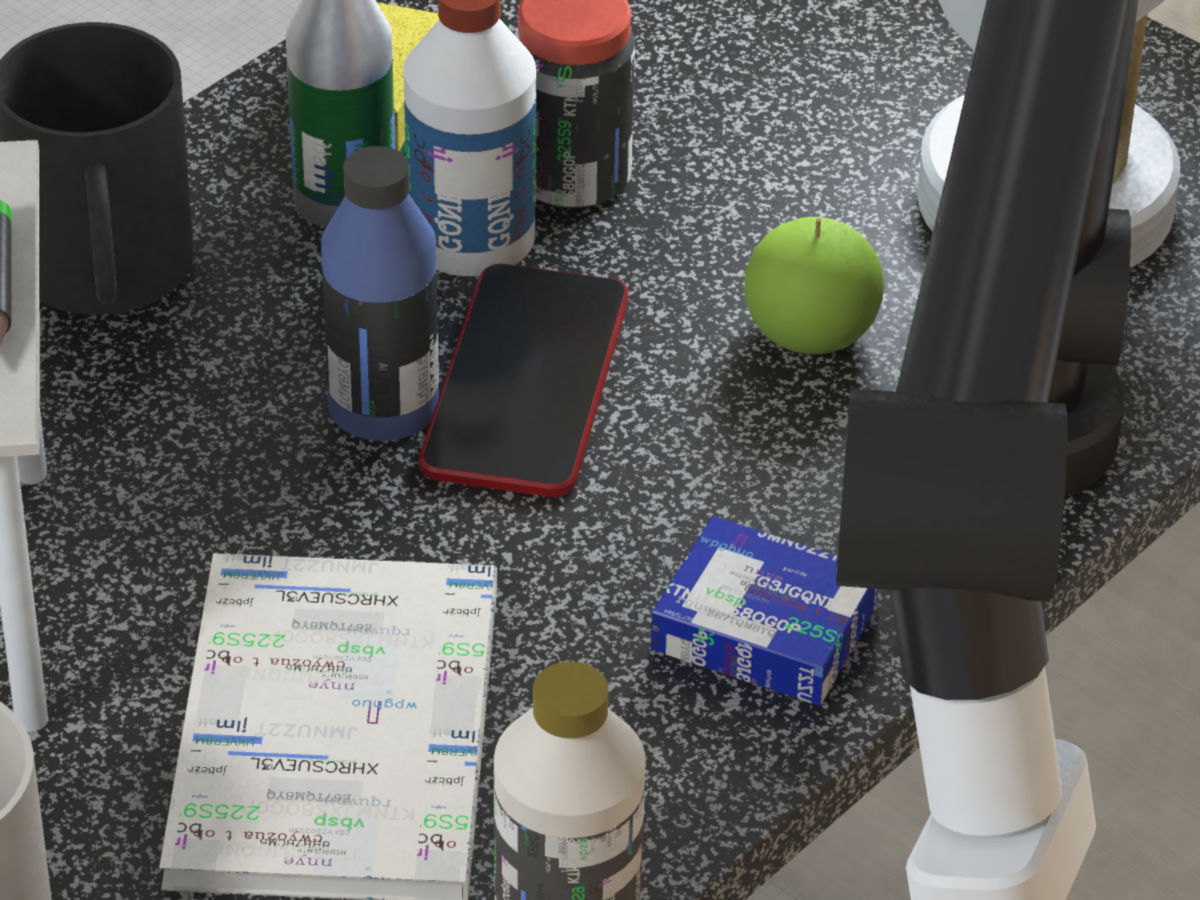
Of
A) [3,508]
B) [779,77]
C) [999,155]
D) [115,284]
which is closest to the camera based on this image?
[999,155]

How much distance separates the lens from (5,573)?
1625 millimetres

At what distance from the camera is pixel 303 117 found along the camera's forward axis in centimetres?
190.8

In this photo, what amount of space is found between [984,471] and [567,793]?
26.6 centimetres

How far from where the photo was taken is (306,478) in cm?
181.2

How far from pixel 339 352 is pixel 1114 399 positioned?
0.365 m

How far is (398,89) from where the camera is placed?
1975mm

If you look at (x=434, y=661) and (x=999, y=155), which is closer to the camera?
(x=999, y=155)

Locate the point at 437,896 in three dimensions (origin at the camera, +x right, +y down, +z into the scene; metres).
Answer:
(-0.068, 0.188, 1.622)

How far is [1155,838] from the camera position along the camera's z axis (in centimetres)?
245.8

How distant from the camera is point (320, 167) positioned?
6.309 feet

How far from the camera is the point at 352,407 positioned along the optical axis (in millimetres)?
1822

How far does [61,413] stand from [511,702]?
0.288 metres

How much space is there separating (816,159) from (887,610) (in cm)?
33.0

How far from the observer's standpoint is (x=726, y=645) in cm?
170.9

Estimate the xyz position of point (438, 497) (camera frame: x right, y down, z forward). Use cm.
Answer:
(-7.6, 2.2, 180.4)

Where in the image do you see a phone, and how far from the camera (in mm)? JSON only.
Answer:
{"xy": [525, 380], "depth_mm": 1853}

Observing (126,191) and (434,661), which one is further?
(126,191)
